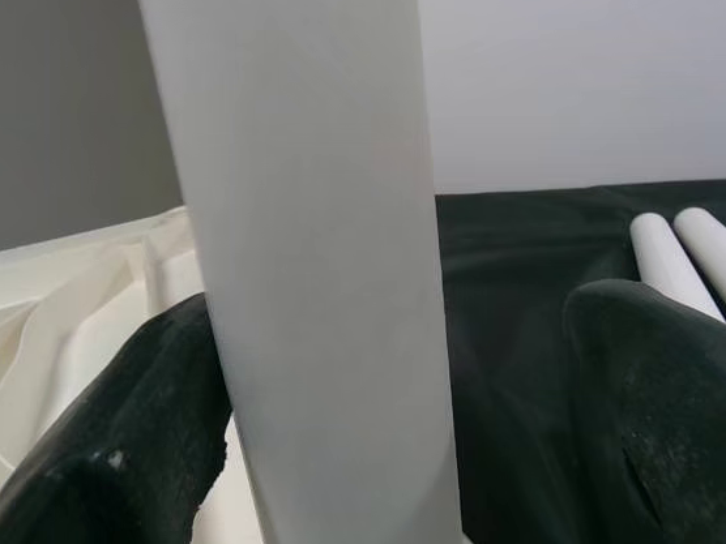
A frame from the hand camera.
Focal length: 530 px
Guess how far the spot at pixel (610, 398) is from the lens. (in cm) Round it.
About 8cm.

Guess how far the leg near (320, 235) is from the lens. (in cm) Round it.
About 7cm.

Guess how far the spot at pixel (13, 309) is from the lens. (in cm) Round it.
About 33cm.

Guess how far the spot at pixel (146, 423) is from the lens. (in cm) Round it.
About 6cm.

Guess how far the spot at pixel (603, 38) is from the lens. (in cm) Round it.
About 39cm.

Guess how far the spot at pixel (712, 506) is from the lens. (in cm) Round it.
About 6cm.

